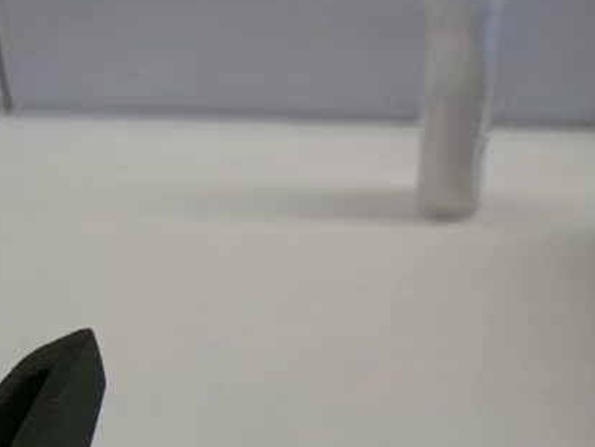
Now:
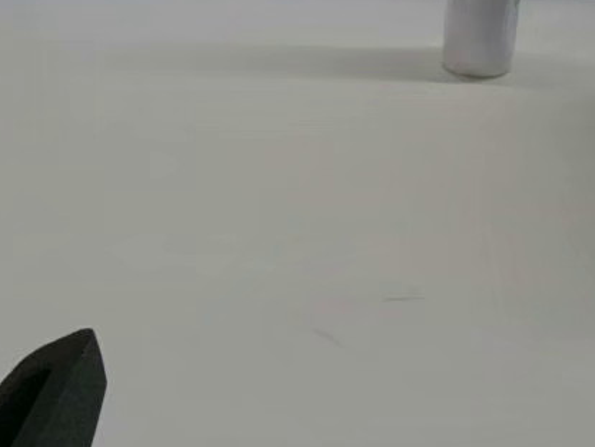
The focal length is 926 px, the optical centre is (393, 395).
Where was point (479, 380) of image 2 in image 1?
out of view
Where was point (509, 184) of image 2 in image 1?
[479, 325]
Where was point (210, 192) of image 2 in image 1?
[198, 339]
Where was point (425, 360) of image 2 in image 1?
out of view
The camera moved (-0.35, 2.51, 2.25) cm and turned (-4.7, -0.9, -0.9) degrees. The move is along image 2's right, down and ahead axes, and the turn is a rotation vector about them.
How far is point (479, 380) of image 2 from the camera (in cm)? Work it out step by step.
Same point in image 1: out of view, so can't triangulate
Estimated depth ≈ 30.0 cm
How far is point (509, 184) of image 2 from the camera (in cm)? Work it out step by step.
Same point in image 1: (479, 325)
Lens distortion: small
With the camera's turn undone = (479, 325) rotated by (4.7, 0.9, 0.9) degrees = (496, 249)
Parallax in y = 249 - 184 = 65 px
Pixels from centre = 249 - 395 = -146 px
Depth = (focal length × move down - pixels from centre × move ahead) / parallax = (926 × 2.51 - (-146) × 2.25) / 65 = (2324.26 - (-328.5)) / 65 = 2652.76 / 65 = 40.8 cm
